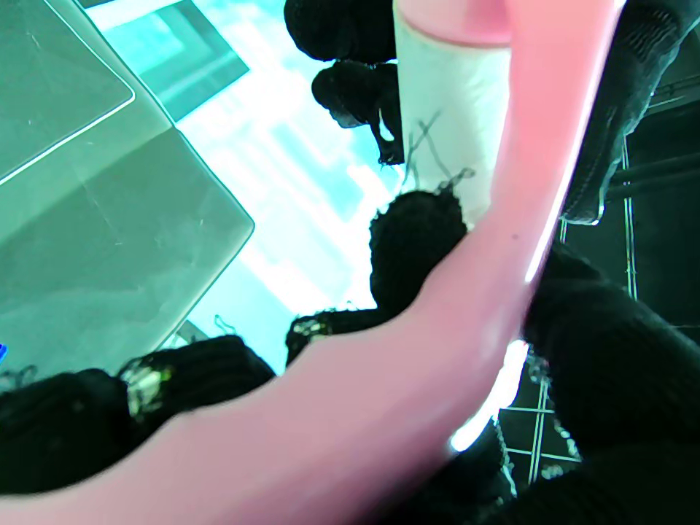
The camera is separated from the spot at column 680, row 143 by 300.2 centimeters.
The camera is separated from the spot at column 71, row 324 by 40.4 centimeters.
The camera is separated from the spot at column 242, row 186 by 56.1 centimeters.
The camera is separated from the spot at column 265, row 100 by 63.1 centimeters.
The camera is separated from the spot at column 211, row 28 by 60.3 centimeters.
The camera is separated from the spot at column 127, row 207 by 45.8 centimeters.
